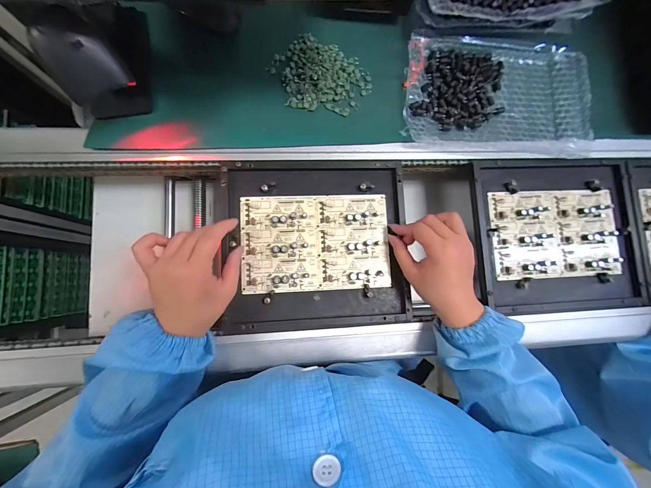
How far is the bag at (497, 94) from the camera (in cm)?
44.7
